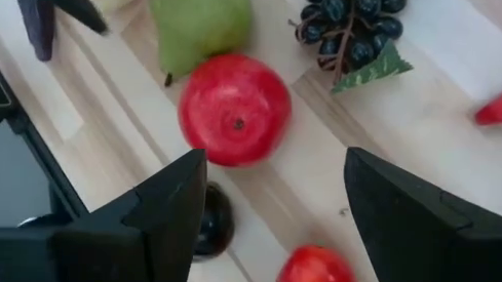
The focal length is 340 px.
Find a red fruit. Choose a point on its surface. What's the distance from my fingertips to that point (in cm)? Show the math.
Where the fingertips would meet: at (280, 161), depth ~ 10.9 cm
Red fruit: at (234, 107), depth ~ 21.4 cm
Forward = object depth - fingertip depth = 21.4 - 10.9 = 10.5 cm
Right of the fingertips ~ -1.9 cm
Down from the fingertips ~ -1.7 cm
Total distance = sqrt(forward**2 + right**2 + down**2) = sqrt(10.5**2 + (-1.9)**2 + (-1.7)**2) = 10.8 cm
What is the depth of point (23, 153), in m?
0.365
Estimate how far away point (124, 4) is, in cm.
29.9
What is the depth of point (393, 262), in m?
0.076
